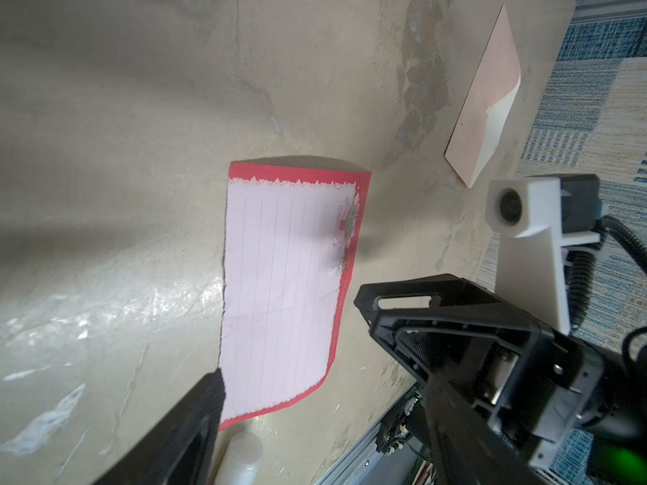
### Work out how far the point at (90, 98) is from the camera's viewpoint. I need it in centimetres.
9.0 centimeters

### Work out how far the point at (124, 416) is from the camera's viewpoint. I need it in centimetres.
13.7 centimeters

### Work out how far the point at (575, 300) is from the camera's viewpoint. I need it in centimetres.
17.2 centimeters

